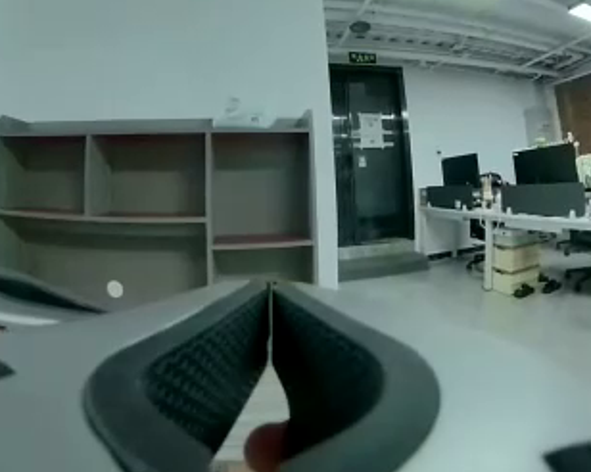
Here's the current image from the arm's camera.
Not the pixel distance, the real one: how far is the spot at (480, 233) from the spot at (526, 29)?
My estimate is 97.3 inches.
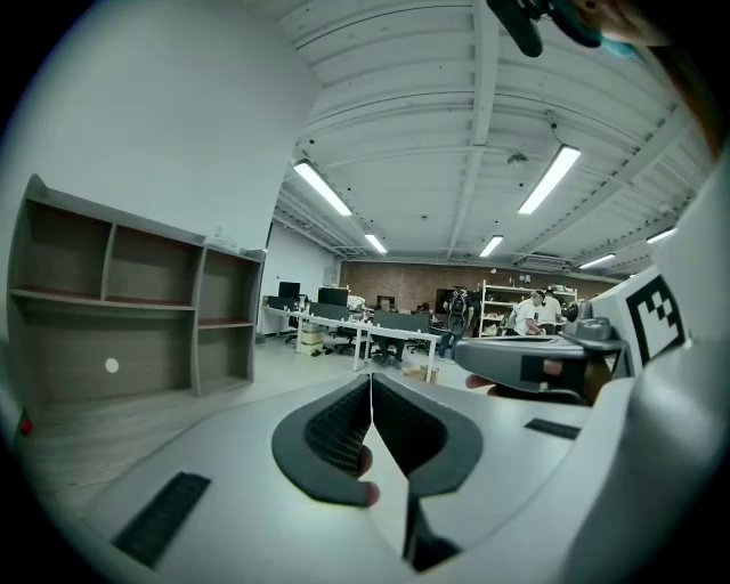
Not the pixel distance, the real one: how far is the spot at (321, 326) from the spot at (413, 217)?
My estimate is 109.9 inches.
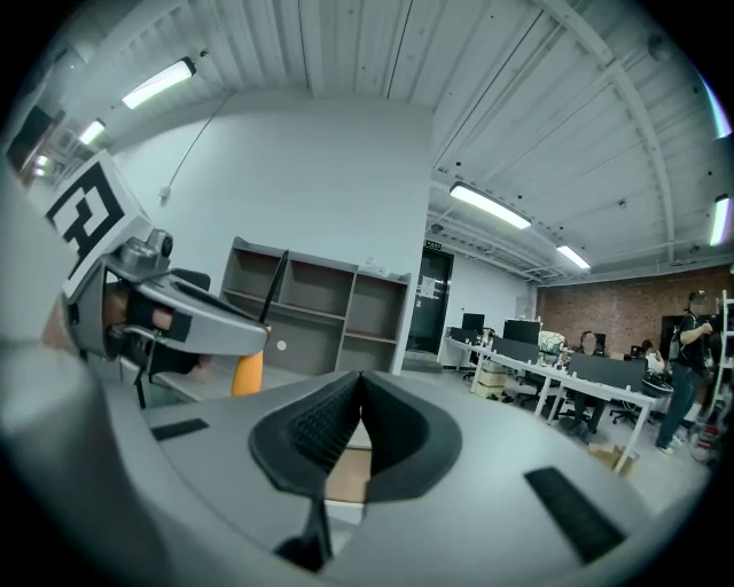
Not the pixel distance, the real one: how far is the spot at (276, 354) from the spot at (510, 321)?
My estimate is 111.8 inches.
